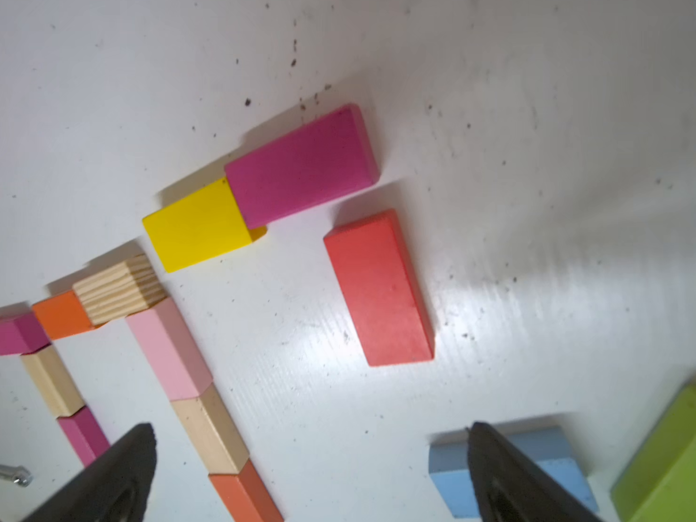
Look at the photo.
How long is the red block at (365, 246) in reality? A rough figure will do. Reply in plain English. I'd put the red block at (365, 246) at 6 cm.
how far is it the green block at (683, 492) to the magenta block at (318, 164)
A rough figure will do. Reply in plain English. roughly 17 cm
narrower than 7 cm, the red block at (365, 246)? yes
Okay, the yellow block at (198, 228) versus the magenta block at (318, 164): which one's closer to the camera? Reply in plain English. Going with the magenta block.
